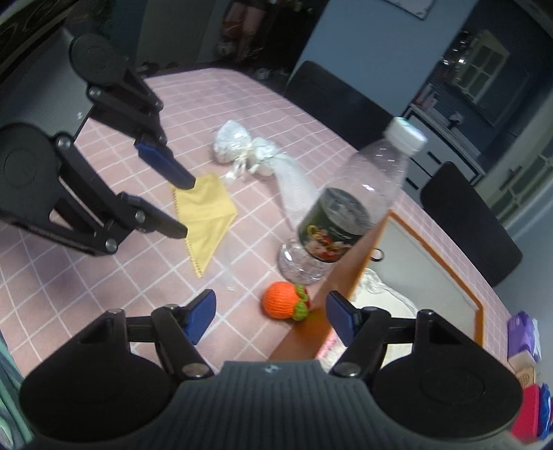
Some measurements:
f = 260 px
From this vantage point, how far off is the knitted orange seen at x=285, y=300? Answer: Looks like 25 centimetres.
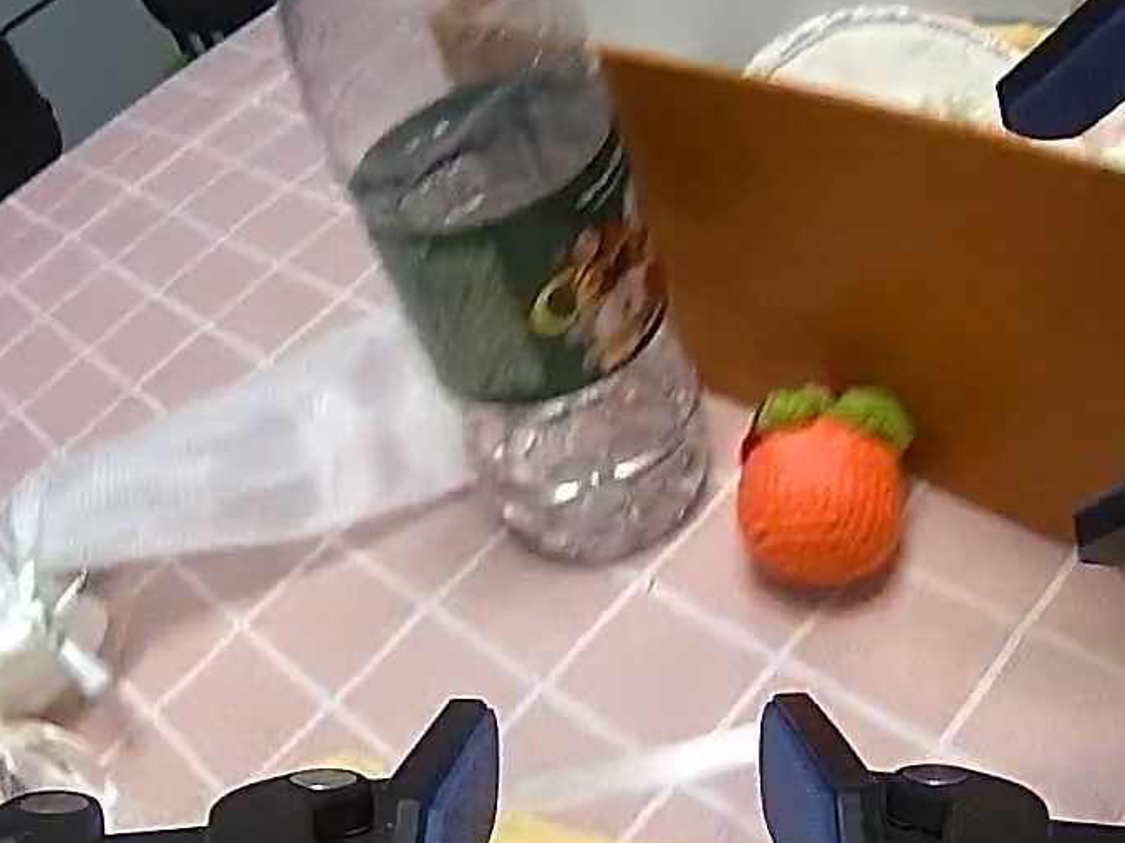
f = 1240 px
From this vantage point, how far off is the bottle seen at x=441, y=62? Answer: Looks like 23 centimetres.
